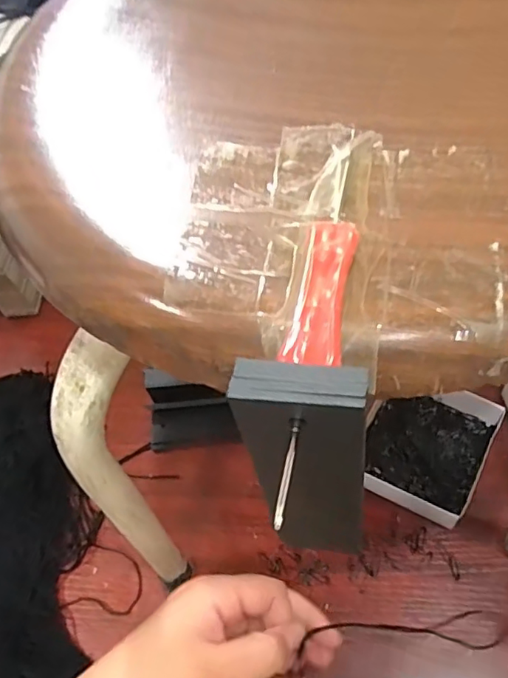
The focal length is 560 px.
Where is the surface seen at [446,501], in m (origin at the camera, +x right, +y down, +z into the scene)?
(0.148, 0.126, 0.407)

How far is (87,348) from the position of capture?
0.692ft

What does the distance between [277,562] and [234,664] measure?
142 mm

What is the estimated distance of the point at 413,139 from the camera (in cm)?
21.7

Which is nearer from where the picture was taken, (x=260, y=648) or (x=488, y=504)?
(x=260, y=648)

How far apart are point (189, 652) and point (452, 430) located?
10.77 inches

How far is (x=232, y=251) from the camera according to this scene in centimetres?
18.3

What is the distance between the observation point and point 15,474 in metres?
0.45

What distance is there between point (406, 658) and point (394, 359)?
305 mm

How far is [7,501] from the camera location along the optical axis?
1.453 feet

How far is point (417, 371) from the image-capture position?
15.6cm

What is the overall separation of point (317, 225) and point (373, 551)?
0.30m

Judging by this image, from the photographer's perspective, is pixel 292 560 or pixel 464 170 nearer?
pixel 464 170

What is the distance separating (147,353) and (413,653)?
31.8cm

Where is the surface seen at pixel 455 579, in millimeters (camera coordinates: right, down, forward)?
(147, 176, 378)

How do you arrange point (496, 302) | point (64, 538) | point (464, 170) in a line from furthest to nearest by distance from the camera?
point (64, 538), point (464, 170), point (496, 302)

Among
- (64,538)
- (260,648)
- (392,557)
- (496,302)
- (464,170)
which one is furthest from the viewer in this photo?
(64,538)

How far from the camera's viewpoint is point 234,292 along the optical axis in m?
0.17

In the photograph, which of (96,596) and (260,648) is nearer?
(260,648)

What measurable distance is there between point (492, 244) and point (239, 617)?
9.17 inches

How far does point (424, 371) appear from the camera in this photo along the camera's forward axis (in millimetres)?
155

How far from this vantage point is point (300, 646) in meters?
0.29

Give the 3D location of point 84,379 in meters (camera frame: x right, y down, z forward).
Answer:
(-0.060, 0.016, 0.212)
